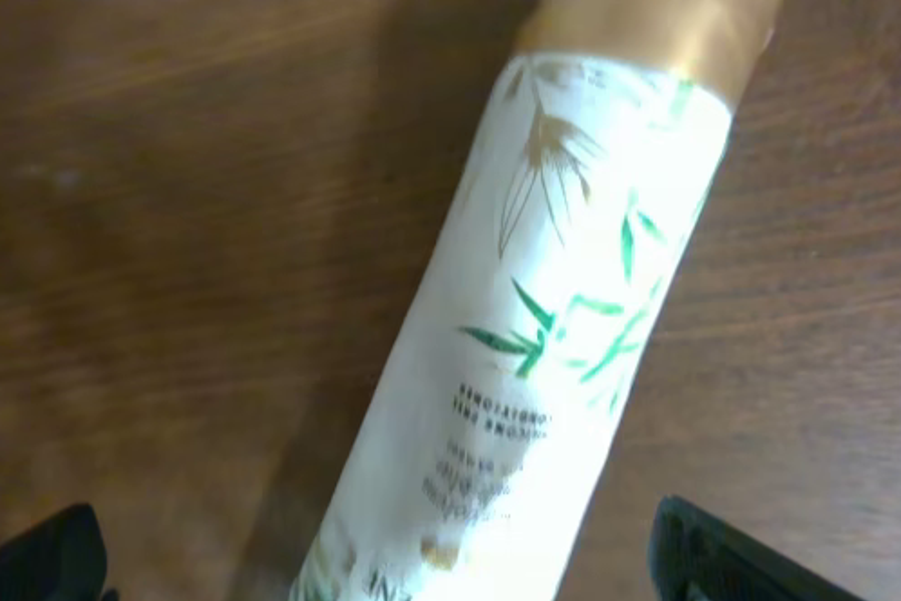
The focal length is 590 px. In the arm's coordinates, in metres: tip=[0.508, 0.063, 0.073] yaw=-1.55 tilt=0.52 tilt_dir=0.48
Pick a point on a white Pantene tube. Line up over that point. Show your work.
White Pantene tube: at (520, 442)
Going straight down, the gripper lands at: (442, 443)
Offset right in the image ~ 0.023 m
Offset up in the image ~ 0.011 m
Image right, in the arm's axes = (cos(yaw), sin(yaw)) = (cos(-1.55), sin(-1.55)) = (0.021, -1.000)
Image up, in the arm's axes = (-sin(yaw), cos(yaw)) = (1.000, 0.021)
Move = offset right * image right + offset up * image up = 0.023 * (0.021, -1.000) + 0.011 * (1.000, 0.021) = (0.011, -0.023) m
New position = tip + move = (0.508, 0.063) + (0.011, -0.023) = (0.519, 0.040) m
Distance to move = sqrt(0.011**2 + (-0.023)**2) = 0.025 m
Lined up already (within 0.02 m)? 0.025 >= 0.02, so no
